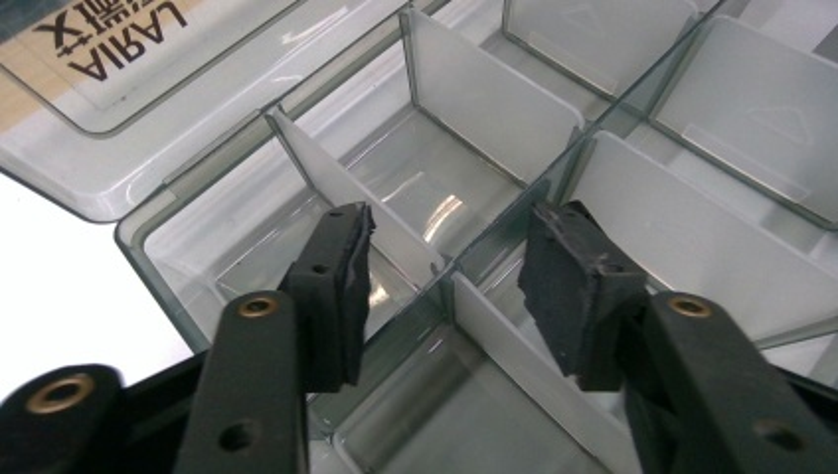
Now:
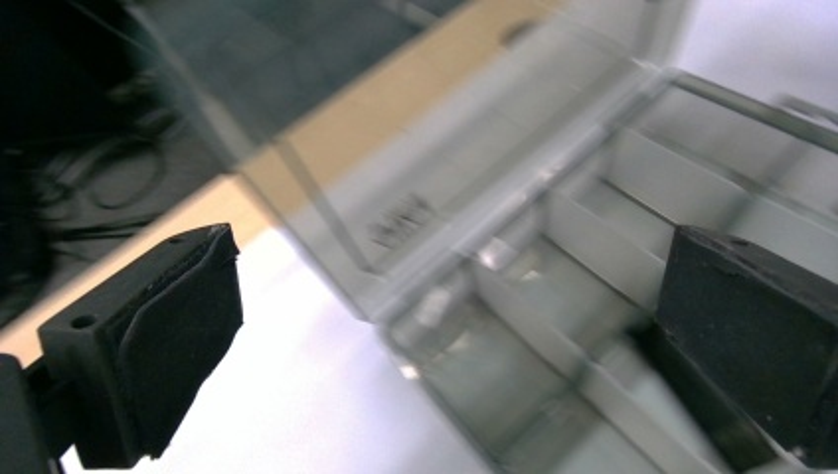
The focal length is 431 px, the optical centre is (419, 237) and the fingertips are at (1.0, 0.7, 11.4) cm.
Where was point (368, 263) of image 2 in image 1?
[61, 110]
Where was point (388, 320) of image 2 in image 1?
[123, 213]
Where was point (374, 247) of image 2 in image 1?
[59, 73]
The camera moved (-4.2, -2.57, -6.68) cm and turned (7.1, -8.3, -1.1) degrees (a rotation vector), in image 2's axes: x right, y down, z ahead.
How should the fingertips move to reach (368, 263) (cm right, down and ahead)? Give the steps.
In image 1: (61, 110)
Lens distortion: small
Without the rotation = (61, 110) rotated by (-7.1, 8.3, 1.1) degrees = (165, 170)
Shift in x = 165 - 368 = -203 px
Pixels from centre = 165 - 419 = -254 px
Depth = (focal length × move right - pixels from centre × move ahead) / shift = (431 × (-4.2) - (-254) × (-6.68)) / (-203) = (-1810.2 - 1696.72) / (-203) = -3506.92 / (-203) = 17.3 cm
Right of the camera = (x - centre x) × depth / focal length = (368 - 419) × 17.3 / 431 = -2.0 cm
Down from the camera = (y - centre y) × depth / focal length = (263 - 237) × 17.3 / 431 = 1.0 cm
From the fingertips = (right, down, depth) - fingertips = (-2.0, 1.0, 17.3) - (1.0, 0.7, 11.4) = (-3.0, 0.3, 5.9) cm
Between the fingers? no
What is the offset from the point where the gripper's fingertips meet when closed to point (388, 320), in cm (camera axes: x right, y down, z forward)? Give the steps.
In image 1: (123, 213)
Lens distortion: small
Without the rotation = (123, 213) rotated by (-7.1, 8.3, 1.1) degrees = (207, 262)
Shift in x = 207 - 388 = -181 px
Pixels from centre = 207 - 419 = -212 px
Depth = (focal length × move right - pixels from centre × move ahead) / shift = (431 × (-4.2) - (-212) × (-6.68)) / (-181) = (-1810.2 - 1416.16) / (-181) = -3226.36 / (-181) = 17.8 cm
Right of the camera = (x - centre x) × depth / focal length = (388 - 419) × 17.8 / 431 = -1.3 cm
Down from the camera = (y - centre y) × depth / focal length = (320 - 237) × 17.8 / 431 = 3.4 cm
From the fingertips = (right, down, depth) - fingertips = (-1.3, 3.4, 17.8) - (1.0, 0.7, 11.4) = (-2.3, 2.7, 6.4) cm
Between the fingers? no
